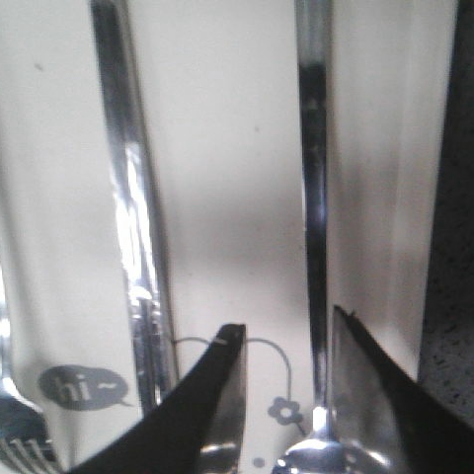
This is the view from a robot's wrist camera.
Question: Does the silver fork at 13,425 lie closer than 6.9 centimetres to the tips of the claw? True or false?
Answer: False.

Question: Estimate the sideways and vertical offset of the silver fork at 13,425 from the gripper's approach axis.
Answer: Left 9.1 centimetres, then down 4.6 centimetres.

